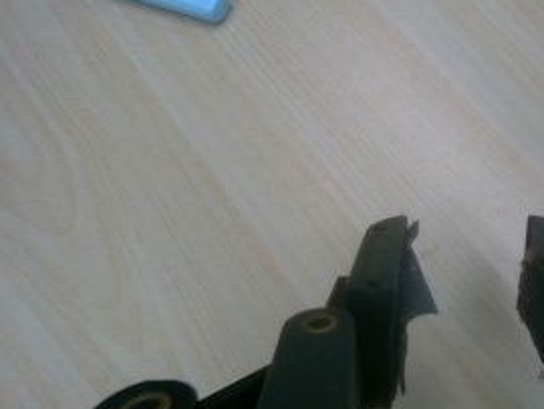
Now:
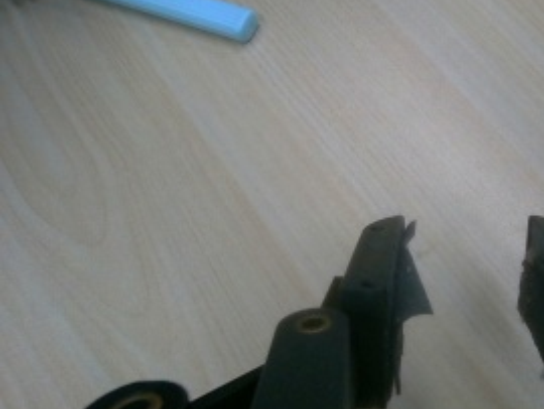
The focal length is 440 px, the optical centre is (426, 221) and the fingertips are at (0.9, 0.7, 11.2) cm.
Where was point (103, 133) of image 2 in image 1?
[69, 118]
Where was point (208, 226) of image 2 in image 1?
[180, 214]
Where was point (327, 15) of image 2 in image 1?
out of view
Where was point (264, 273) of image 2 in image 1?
[239, 261]
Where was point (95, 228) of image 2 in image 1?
[62, 217]
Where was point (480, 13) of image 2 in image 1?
out of view
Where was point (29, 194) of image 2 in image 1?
out of view
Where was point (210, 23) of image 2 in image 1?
[179, 2]
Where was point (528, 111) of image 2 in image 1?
[510, 92]
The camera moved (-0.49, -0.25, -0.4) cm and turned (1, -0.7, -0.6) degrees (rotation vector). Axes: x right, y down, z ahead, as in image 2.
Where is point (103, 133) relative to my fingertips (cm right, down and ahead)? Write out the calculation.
In image 1: (69, 118)
Lens distortion: small
With the camera's turn undone = (69, 118) rotated by (-1, 0.7, 0.6) degrees = (80, 123)
Shift in x = 80 - 103 = -23 px
Pixels from centre = 80 - 426 = -346 px
Depth = (focal length × move right - pixels from centre × move ahead) / shift = (440 × (-0.49) - (-346) × (-0.4)) / (-23) = (-215.6 - 138.4) / (-23) = -354 / (-23) = 15.4 cm
Right of the camera = (x - centre x) × depth / focal length = (103 - 426) × 15.4 / 440 = -11.3 cm
Down from the camera = (y - centre y) × depth / focal length = (133 - 221) × 15.4 / 440 = -3.1 cm
Offset = (right, down, depth) - fingertips = (-11.3, -3.1, 15.4) - (0.9, 0.7, 11.2) = (-12.2, -3.8, 4.2) cm
Between the fingers? no
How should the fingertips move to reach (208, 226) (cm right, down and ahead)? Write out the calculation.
In image 1: (180, 214)
Lens distortion: small
With the camera's turn undone = (180, 214) rotated by (-1, 0.7, 0.6) degrees = (187, 219)
Shift in x = 187 - 208 = -21 px
Pixels from centre = 187 - 426 = -239 px
Depth = (focal length × move right - pixels from centre × move ahead) / shift = (440 × (-0.49) - (-239) × (-0.4)) / (-21) = (-215.6 - 95.6) / (-21) = -311.2 / (-21) = 14.8 cm
Right of the camera = (x - centre x) × depth / focal length = (208 - 426) × 14.8 / 440 = -7.3 cm
Down from the camera = (y - centre y) × depth / focal length = (226 - 221) × 14.8 / 440 = 0.2 cm
Offset = (right, down, depth) - fingertips = (-7.3, 0.2, 14.8) - (0.9, 0.7, 11.2) = (-8.2, -0.5, 3.6) cm
Between the fingers? no
